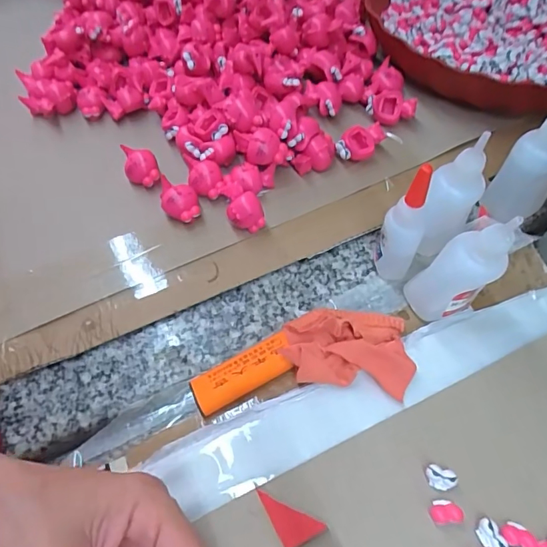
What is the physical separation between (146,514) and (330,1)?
0.395 meters

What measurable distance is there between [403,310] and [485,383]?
5.9 cm

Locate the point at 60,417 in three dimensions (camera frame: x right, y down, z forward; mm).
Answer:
(-127, 84, 271)

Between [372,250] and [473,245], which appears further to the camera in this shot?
[372,250]

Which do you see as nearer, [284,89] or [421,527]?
[421,527]

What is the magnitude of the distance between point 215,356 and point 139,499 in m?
0.102

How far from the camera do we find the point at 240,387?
0.273 metres

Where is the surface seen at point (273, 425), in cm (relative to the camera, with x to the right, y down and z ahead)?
(-0.1, 8.4, 26.6)

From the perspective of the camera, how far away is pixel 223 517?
0.804 ft

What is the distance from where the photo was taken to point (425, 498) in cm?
24.9

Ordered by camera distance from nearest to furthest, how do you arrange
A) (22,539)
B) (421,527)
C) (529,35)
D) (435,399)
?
(22,539), (421,527), (435,399), (529,35)

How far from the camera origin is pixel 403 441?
261 millimetres

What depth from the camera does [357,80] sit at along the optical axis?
371mm

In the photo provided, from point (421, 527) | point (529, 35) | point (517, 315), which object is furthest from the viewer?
point (529, 35)

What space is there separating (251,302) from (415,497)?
13.9 cm

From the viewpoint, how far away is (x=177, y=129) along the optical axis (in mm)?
348

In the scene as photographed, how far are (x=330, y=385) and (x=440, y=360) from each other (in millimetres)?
68

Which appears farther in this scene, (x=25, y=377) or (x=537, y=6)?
(x=537, y=6)

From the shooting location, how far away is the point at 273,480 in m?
0.253

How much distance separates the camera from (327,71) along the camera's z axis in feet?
1.191

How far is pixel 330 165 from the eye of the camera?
0.349 metres

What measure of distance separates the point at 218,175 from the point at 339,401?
171 millimetres

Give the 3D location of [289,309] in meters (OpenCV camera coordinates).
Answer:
(0.009, 0.023, 0.306)
